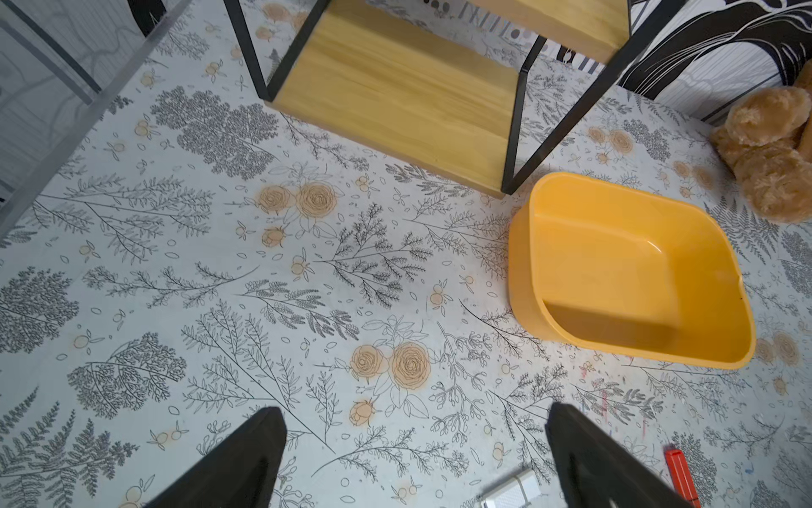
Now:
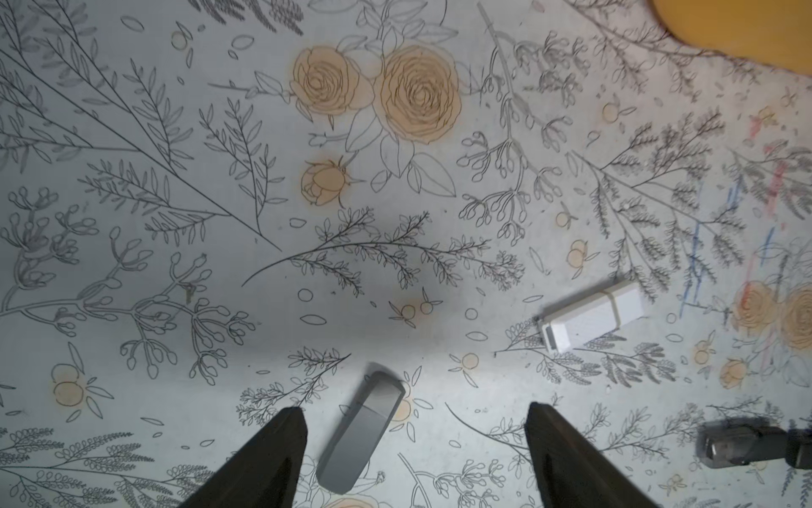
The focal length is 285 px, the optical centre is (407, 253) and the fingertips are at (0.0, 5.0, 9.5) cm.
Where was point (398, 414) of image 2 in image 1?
out of view
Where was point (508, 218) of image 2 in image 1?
[457, 430]
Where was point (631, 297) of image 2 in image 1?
[531, 481]
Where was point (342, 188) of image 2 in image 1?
[370, 415]
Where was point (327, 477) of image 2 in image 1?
out of view
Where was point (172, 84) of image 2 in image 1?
[297, 366]
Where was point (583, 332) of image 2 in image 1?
[505, 506]
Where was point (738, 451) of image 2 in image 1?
out of view
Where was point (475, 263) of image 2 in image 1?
[440, 459]
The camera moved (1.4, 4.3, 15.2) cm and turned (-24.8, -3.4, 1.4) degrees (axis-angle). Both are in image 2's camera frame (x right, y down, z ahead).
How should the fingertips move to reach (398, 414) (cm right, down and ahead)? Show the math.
Same point in image 1: out of view, so can't triangulate
Depth by eye ≈ 14.0 cm
Right of the camera ≈ -0.5 cm
Down from the camera ≈ 7.4 cm
From the fingertips = (right, down, depth) - fingertips = (-0.5, 7.4, 14.0) - (0.0, 5.0, 9.5) = (-0.5, 2.4, 4.5) cm
Would the fingertips close on that exact spot? no
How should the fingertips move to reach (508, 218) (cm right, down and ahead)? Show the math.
Same point in image 1: (457, 430)
Lens distortion: small, but non-square pixels can throw off triangulation
Depth by eye ≈ 13.9 cm
Right of the camera = (x - centre x) × depth / focal length = (508 - 407) × 13.9 / 285 = 4.9 cm
Down from the camera = (y - centre y) × depth / focal length = (218 - 253) × 13.9 / 285 = -1.7 cm
From the fingertips = (right, down, depth) - fingertips = (4.9, -1.7, 13.9) - (0.0, 5.0, 9.5) = (4.9, -6.7, 4.4) cm
Would the fingertips close on that exact spot? no
